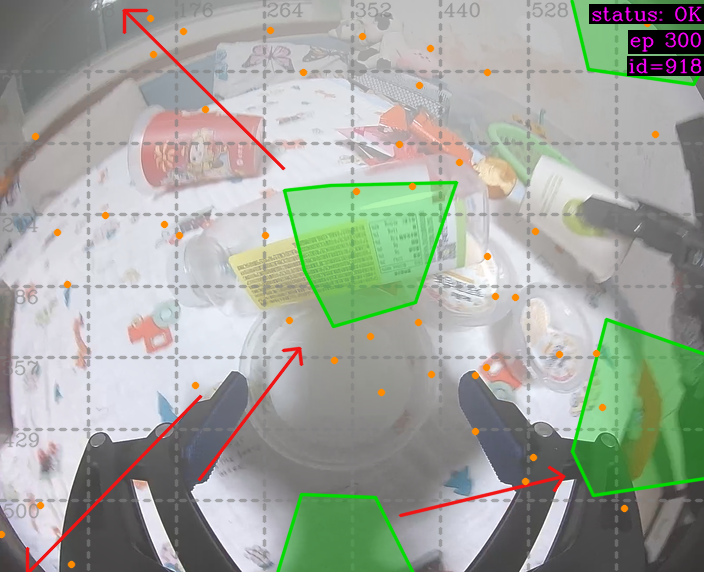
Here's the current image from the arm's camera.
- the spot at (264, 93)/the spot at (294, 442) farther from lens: The spot at (264, 93).
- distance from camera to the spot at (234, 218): 0.112 metres.
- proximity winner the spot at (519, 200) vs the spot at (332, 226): The spot at (332, 226).
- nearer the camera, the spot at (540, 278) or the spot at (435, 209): The spot at (435, 209).
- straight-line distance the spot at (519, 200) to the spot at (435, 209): 0.207 metres.
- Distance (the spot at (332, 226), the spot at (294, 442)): 0.102 metres.
